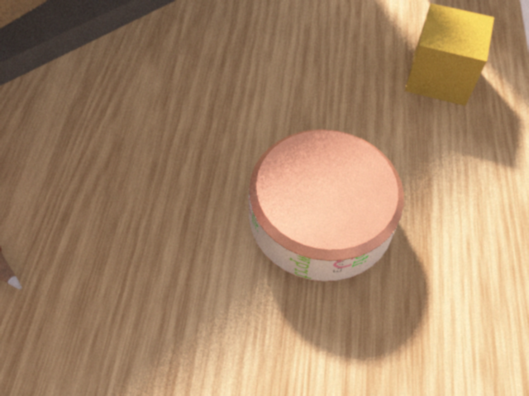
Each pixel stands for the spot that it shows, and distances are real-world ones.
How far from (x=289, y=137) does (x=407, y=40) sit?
0.503 ft

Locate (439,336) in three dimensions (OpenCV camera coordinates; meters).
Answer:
(0.093, 0.074, 0.308)

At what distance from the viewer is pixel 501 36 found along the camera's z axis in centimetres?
43.1

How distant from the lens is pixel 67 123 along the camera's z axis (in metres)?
0.379

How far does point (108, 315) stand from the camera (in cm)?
31.1

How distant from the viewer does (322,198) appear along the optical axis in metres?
0.311

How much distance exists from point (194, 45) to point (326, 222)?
0.188 m

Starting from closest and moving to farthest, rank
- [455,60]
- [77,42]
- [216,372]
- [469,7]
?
[216,372] → [455,60] → [77,42] → [469,7]

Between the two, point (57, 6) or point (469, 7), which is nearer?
point (57, 6)

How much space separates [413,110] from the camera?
1.284ft

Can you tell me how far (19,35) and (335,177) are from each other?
0.796 ft

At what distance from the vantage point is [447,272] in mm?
328

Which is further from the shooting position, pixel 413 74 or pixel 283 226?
pixel 413 74

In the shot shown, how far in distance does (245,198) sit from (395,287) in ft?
0.335

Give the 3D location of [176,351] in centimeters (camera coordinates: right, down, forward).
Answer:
(-4.6, 8.0, 30.1)

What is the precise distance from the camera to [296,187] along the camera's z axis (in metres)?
0.315

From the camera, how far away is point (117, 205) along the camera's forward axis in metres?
0.347
